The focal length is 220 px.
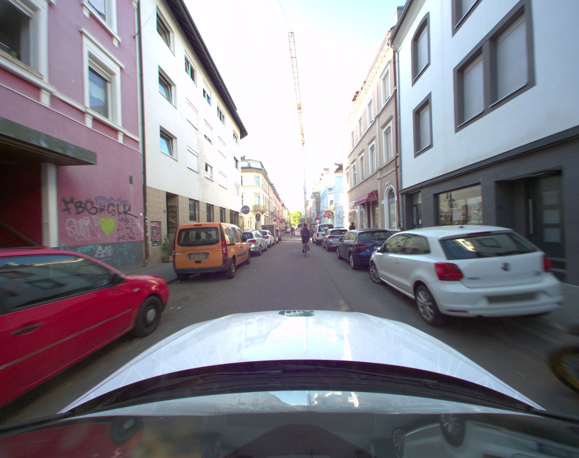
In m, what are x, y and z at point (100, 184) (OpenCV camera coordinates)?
(-6.08, -1.34, 6.82)

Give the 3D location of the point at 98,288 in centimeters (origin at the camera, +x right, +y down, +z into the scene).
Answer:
(-232, 72, 259)

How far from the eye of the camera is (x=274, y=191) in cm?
6064

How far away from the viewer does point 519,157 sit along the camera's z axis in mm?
5401

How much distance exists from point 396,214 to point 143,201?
41.0ft

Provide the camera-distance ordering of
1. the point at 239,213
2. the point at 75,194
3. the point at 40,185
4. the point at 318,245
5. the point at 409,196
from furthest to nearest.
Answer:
the point at 239,213, the point at 318,245, the point at 409,196, the point at 75,194, the point at 40,185

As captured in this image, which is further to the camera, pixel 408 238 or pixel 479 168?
pixel 479 168

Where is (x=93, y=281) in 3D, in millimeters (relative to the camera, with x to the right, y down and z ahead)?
(-2513, 668, 2719)

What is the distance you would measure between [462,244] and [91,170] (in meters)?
9.43

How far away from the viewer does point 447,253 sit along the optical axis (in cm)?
312

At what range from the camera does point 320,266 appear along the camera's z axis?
8.77 m

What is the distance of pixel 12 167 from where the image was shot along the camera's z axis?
5482 millimetres

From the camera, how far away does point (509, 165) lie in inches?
223

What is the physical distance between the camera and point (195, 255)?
6.44 metres

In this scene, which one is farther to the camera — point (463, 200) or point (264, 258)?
point (264, 258)

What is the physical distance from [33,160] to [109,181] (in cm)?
181

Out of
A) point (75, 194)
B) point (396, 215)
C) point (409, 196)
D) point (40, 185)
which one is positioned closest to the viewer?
point (40, 185)

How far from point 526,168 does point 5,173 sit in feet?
42.4

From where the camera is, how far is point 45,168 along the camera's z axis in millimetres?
5416

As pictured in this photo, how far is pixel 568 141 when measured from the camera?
4435 millimetres

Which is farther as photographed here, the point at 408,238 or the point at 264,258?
the point at 264,258

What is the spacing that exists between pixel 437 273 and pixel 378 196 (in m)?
12.3

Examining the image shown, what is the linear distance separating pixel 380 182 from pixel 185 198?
1213 cm
